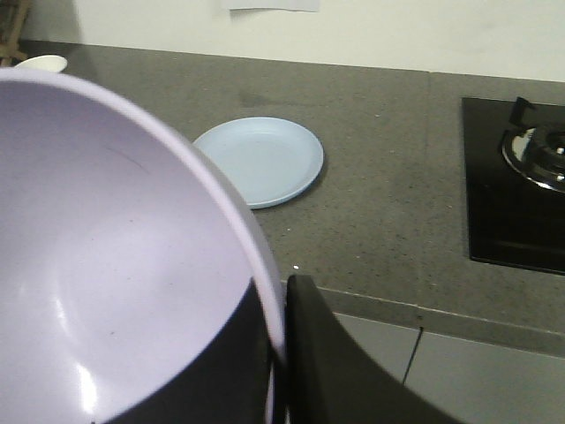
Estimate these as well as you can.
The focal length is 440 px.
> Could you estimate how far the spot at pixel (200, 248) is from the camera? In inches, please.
6.0 in
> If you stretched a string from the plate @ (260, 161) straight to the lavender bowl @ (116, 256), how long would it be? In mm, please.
575 mm
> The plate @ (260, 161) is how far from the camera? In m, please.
0.733 m
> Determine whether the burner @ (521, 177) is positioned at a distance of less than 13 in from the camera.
No
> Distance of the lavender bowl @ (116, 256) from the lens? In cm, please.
16.4 cm
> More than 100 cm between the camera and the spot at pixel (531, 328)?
No
